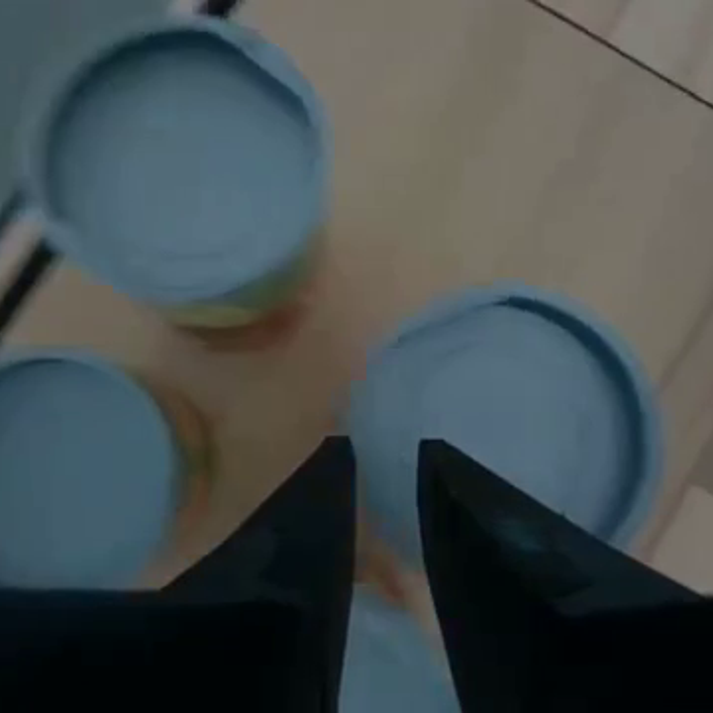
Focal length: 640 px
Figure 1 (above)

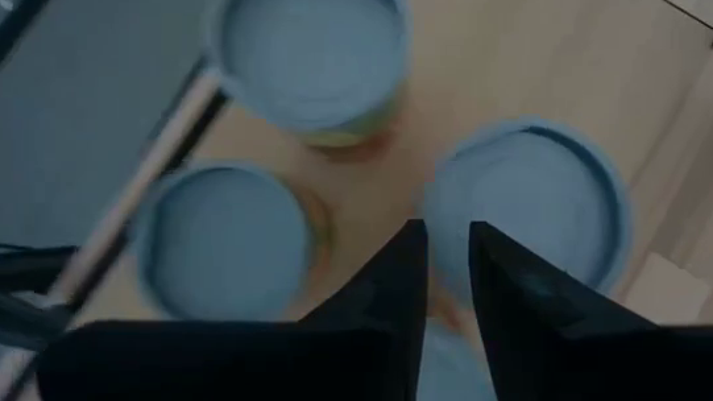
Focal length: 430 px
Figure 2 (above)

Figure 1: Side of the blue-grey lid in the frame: left.
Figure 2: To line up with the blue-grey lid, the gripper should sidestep left.
